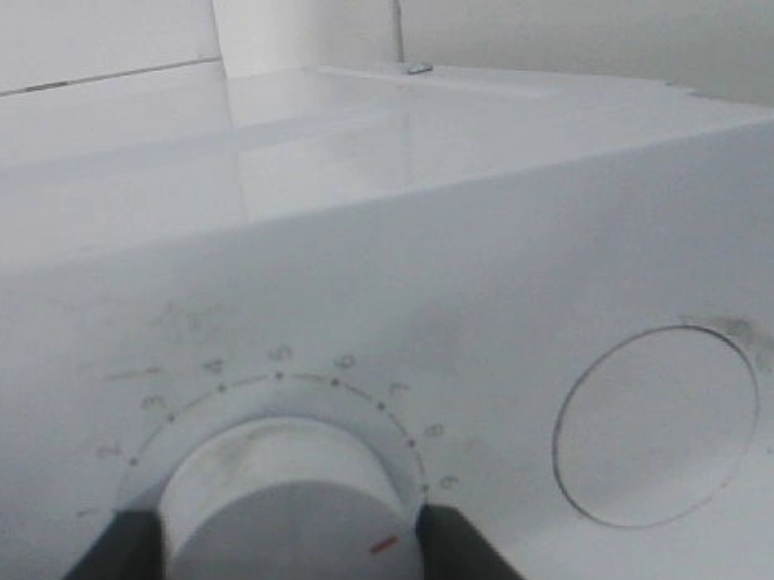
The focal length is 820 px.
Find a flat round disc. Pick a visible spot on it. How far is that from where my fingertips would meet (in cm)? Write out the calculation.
Where the fingertips would meet: pixel (278, 574), depth ≈ 12.0 cm
Flat round disc: pixel (654, 423), depth ≈ 14.1 cm
Ahead = object depth - fingertip depth = 14.1 - 12.0 = 2.1 cm
Right of the fingertips ≈ 6.4 cm
Down from the fingertips ≈ -2.1 cm
Total distance = sqrt(ahead^2 + right^2 + down^2) = sqrt(2.1^2 + 6.4^2 + (-2.1)^2) = 7.1 cm
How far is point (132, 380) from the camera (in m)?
0.12
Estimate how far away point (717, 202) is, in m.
0.13
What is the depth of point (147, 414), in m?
0.12
